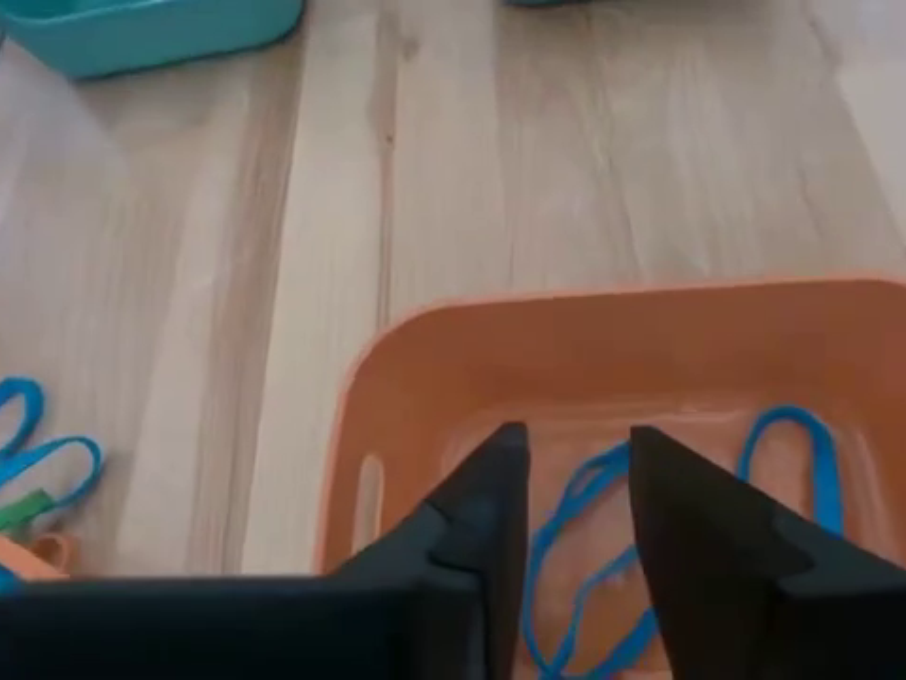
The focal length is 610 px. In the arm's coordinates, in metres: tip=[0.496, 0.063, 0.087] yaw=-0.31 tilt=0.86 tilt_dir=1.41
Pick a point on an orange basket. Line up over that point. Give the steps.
Orange basket: at (591, 365)
Going straight down, the gripper lands at: (607, 536)
Gap right in the image ≈ 0.000 m
Gap up in the image ≈ 0.044 m
Image right, in the arm's axes = (cos(yaw), sin(yaw)) = (cos(-0.31), sin(-0.31)) = (0.952, -0.305)
Image up, in the arm's axes = (-sin(yaw), cos(yaw)) = (0.305, 0.952)
Move = gap right · image right + gap up · image up = 0.000 · (0.952, -0.305) + 0.044 · (0.305, 0.952) = (0.013, 0.042) m
Target = tip + move = (0.496, 0.063) + (0.013, 0.042) = (0.509, 0.105) m
Length of the move = √(0.013² + 0.042²) = 0.044 m
Lined up already (within 0.02 m)? 0.044 ≥ 0.02, so no
